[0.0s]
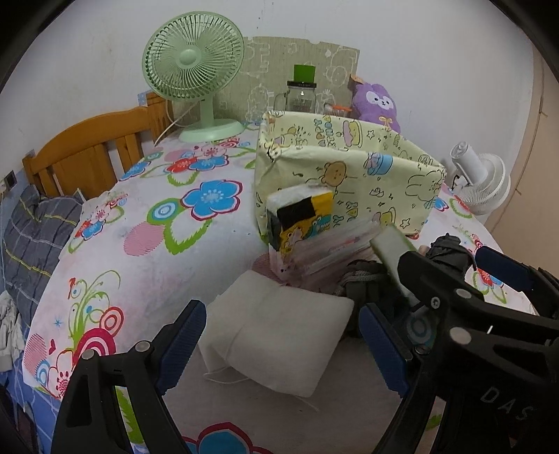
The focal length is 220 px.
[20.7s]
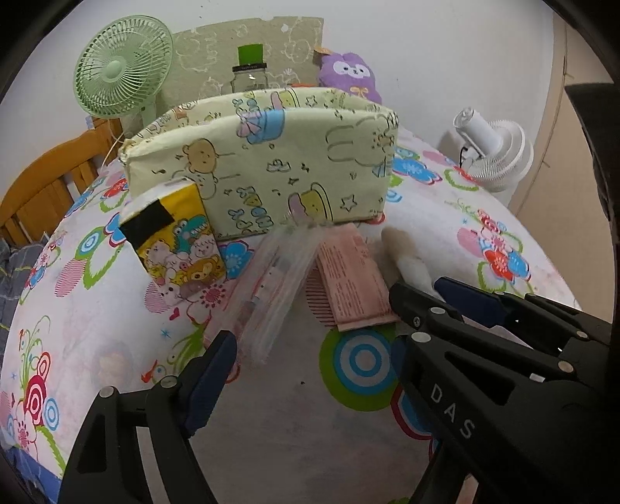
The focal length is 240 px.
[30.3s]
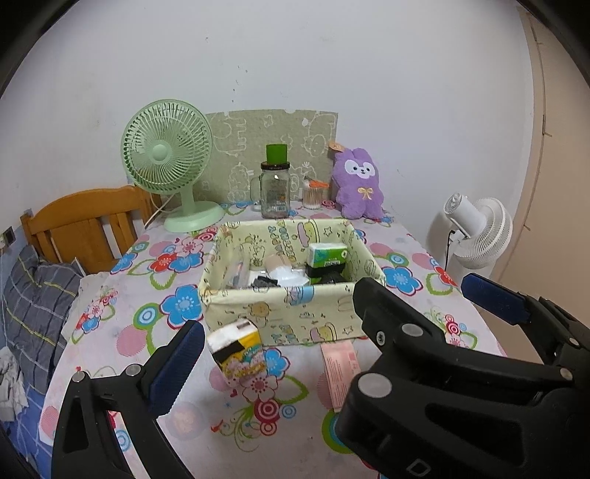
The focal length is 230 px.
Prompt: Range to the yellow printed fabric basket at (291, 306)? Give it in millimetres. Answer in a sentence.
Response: From the look of it, the yellow printed fabric basket at (291, 306) is 219 mm from the camera.

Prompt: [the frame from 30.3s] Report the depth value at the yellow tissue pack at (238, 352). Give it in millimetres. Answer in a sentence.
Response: The yellow tissue pack at (238, 352) is at a depth of 198 mm.

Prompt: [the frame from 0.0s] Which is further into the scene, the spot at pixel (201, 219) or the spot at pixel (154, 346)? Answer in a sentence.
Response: Checking the spot at pixel (201, 219) against the spot at pixel (154, 346), the farther from the camera turns out to be the spot at pixel (201, 219).

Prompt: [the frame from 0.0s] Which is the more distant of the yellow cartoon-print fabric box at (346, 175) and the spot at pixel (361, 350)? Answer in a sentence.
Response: Of the pair the yellow cartoon-print fabric box at (346, 175) and the spot at pixel (361, 350), the one farther out is the yellow cartoon-print fabric box at (346, 175).

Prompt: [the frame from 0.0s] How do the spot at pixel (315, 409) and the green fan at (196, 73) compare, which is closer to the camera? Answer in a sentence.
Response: Measured from the camera, the closer of the spot at pixel (315, 409) and the green fan at (196, 73) is the spot at pixel (315, 409).

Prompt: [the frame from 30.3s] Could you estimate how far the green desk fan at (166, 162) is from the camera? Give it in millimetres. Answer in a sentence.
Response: The camera's distance to the green desk fan at (166, 162) comes out to 375 mm.

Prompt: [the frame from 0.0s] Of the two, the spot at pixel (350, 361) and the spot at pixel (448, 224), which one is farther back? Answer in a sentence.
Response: As for the spot at pixel (350, 361) and the spot at pixel (448, 224), the farther away is the spot at pixel (448, 224).

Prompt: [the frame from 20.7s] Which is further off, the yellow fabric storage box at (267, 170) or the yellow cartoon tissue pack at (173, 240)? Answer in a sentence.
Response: Of the two, the yellow fabric storage box at (267, 170) and the yellow cartoon tissue pack at (173, 240), the farther is the yellow fabric storage box.

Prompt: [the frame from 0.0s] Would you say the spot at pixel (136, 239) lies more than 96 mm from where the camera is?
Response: Yes.

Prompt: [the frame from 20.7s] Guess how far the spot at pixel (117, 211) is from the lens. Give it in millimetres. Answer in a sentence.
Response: Looking through the camera, the spot at pixel (117, 211) is about 226 mm away.

